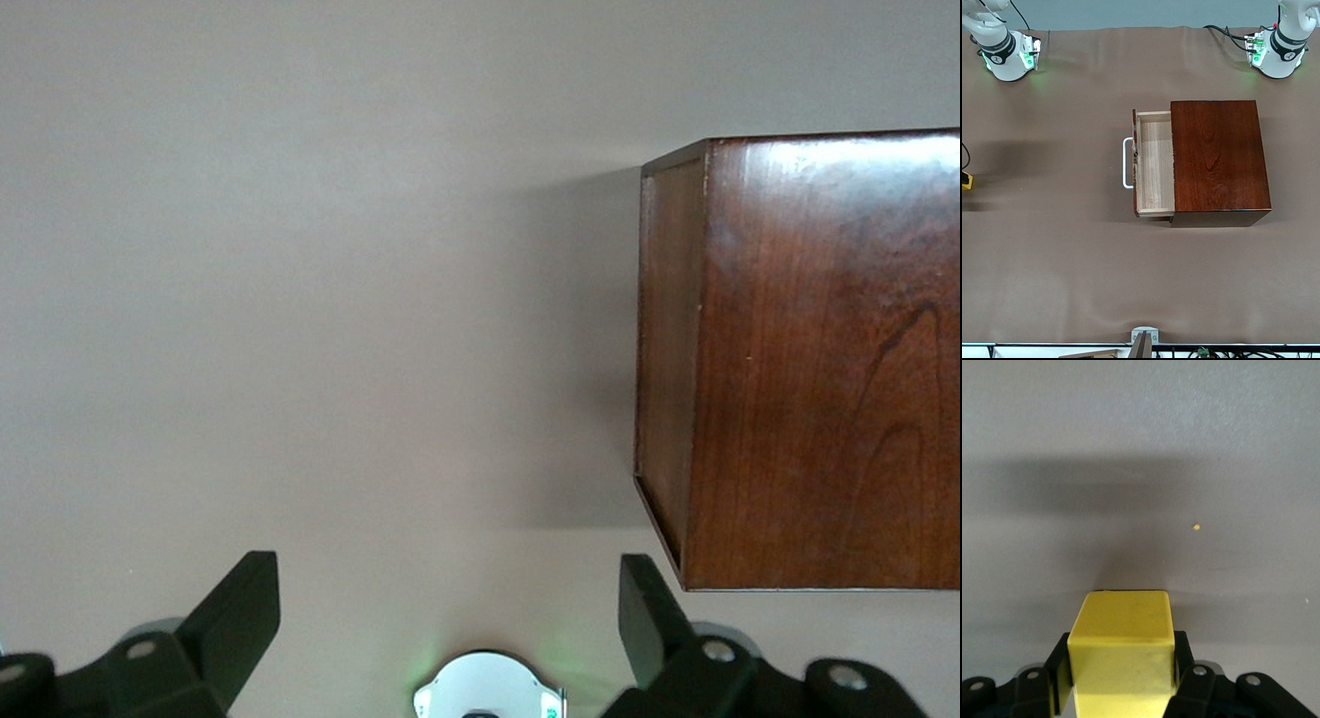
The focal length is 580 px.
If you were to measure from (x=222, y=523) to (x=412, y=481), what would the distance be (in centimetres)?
24.5

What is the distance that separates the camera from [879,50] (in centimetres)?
55.1

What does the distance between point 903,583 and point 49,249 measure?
2.905 feet

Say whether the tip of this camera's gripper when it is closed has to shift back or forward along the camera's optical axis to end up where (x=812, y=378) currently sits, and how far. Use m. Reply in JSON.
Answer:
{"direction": "forward", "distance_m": 0.252}

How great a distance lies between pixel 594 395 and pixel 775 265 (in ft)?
0.91

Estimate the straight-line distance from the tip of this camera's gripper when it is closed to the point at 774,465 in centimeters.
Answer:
35.4

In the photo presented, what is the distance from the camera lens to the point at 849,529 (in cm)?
44.3

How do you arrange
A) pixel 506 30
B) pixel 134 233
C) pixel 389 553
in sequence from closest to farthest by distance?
1. pixel 506 30
2. pixel 134 233
3. pixel 389 553

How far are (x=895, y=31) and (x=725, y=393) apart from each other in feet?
1.37

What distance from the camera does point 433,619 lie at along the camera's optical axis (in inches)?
28.60

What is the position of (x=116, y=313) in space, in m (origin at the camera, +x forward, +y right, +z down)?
(0.652, -0.417, -0.059)

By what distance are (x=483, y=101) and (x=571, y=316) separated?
238mm

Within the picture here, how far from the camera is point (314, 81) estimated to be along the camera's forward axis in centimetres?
58.4

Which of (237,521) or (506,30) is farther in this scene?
(237,521)

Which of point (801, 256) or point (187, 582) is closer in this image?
point (801, 256)

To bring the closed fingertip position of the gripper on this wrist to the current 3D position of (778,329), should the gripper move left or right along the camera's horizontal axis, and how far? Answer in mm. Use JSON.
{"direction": "right", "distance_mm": 218}

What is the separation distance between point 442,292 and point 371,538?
312 mm

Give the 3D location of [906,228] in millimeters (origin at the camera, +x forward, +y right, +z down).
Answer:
(389, 285, -93)

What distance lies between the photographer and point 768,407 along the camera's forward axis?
16.68 inches

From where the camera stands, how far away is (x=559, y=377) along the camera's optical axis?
644 millimetres

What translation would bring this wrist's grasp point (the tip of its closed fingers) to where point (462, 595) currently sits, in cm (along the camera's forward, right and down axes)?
(55.2, -1.7, 22.1)

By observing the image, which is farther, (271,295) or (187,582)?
(187,582)

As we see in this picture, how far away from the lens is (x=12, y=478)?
0.71 metres

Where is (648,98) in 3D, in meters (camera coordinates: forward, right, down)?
(0.572, 0.162, -0.264)

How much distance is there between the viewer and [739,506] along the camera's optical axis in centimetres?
44.3

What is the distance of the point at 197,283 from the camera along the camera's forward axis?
0.64 meters

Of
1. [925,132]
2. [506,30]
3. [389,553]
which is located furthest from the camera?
[389,553]
